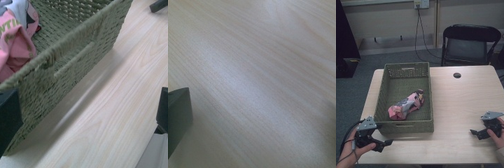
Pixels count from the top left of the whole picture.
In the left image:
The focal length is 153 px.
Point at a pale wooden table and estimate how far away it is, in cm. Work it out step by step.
Pixel: (121, 91)
Opposite edges: (85, 78), (152, 134)
Span in pixels = sqrt((152 - 85)^2 + (134 - 78)^2) = 87 px
True span ≈ 13.4 cm
Depth = focal length * true span / span in pixels = 153 * 13.4 / 87 = 23.6 cm
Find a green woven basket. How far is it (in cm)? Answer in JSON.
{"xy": [73, 59], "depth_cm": 18.3}
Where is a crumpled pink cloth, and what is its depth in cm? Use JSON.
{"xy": [1, 42], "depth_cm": 17.0}
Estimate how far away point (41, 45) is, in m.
0.283
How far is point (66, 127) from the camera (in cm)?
21.5
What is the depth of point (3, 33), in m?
0.164
